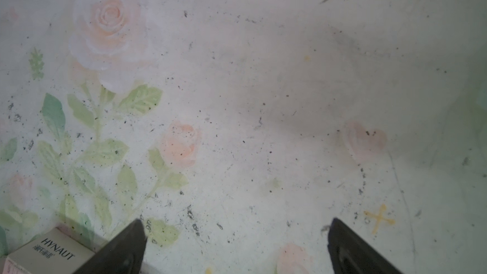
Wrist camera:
Is the pink box at 46,252 left or right of the robot hand?

left

How much more forward travel do the fingers need to be level with the pink box at 46,252?

6.1 cm

Looking at this wrist-camera photo, should the end effector go up or down to be pointed right at the pink box at 46,252?

down

